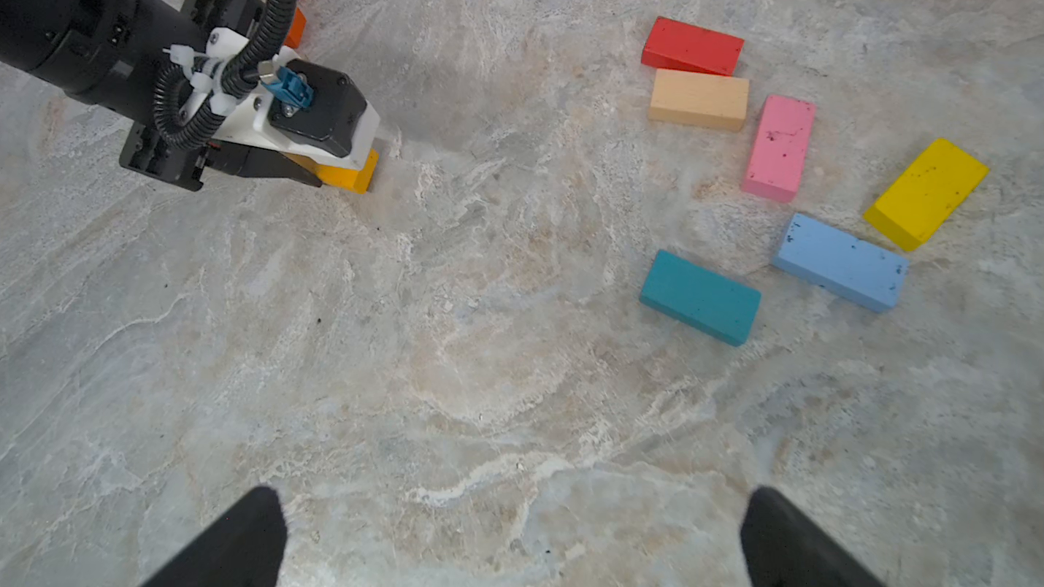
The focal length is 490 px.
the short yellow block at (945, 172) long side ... 6.5 cm
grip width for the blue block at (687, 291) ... 3.2 cm
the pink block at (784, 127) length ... 6.4 cm
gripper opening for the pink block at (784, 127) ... 3.0 cm
